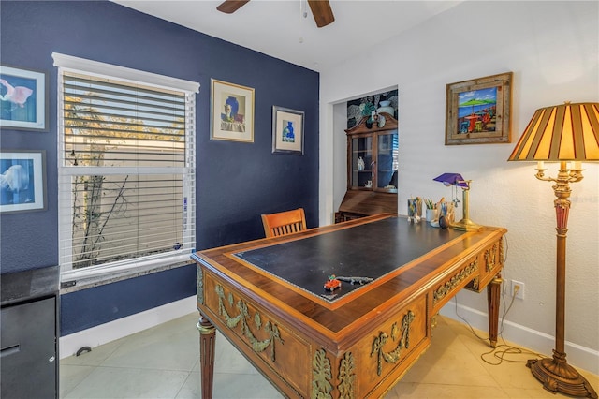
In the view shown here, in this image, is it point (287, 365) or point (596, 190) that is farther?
point (596, 190)

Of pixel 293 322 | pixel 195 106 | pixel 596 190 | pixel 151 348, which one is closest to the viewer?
pixel 293 322

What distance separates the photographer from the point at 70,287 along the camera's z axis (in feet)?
6.43

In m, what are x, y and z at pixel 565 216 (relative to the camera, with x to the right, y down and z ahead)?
(1.52, 0.10, 1.57)

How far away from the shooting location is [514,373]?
170 cm

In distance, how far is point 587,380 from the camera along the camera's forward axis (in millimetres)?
1633

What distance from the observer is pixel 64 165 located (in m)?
1.91

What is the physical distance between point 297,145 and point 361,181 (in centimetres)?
105

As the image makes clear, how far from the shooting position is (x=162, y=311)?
2352mm

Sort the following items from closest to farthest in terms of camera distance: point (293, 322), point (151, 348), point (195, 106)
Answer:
point (293, 322)
point (151, 348)
point (195, 106)

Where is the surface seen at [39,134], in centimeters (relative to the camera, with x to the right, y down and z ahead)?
(-169, -42, 179)

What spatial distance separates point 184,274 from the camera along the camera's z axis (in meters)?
2.50

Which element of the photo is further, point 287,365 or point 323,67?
point 323,67

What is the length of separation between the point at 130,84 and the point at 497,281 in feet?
9.95

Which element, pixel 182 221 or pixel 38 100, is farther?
pixel 182 221

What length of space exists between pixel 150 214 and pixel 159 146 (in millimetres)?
580

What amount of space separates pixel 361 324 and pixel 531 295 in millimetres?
1900

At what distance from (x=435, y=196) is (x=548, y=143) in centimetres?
100

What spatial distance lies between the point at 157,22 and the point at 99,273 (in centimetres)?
202

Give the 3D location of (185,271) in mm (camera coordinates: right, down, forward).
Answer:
(-1031, 649, 2500)

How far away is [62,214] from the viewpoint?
1.90 m

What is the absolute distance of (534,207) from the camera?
187 centimetres

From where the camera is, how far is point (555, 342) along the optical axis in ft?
5.65
